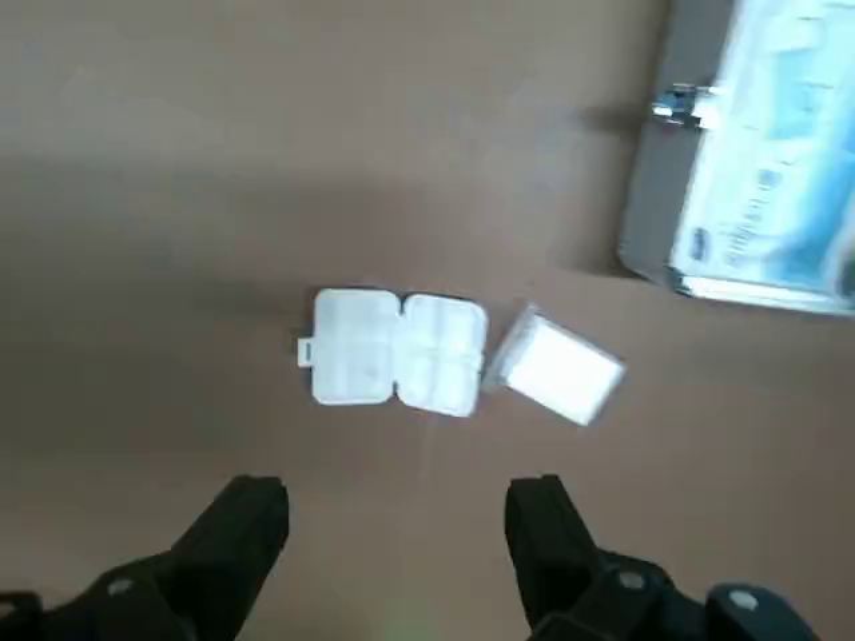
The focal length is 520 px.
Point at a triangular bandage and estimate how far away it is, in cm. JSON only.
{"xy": [565, 370], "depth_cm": 49.3}
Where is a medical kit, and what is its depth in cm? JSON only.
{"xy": [762, 174], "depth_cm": 37.0}
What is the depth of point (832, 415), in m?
0.524
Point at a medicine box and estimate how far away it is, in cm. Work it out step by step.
Pixel: (353, 350)
Endpoints: (298, 342), (483, 359)
Size in pixels = sqrt((483 - 298)**2 + (359 - 342)**2) = 186 px
True size ~ 17.2 cm
Depth = focal length * true size / size in pixels = 520 * 17.2 / 186 = 48.1 cm
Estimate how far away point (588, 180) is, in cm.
45.7
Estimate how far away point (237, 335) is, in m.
0.493
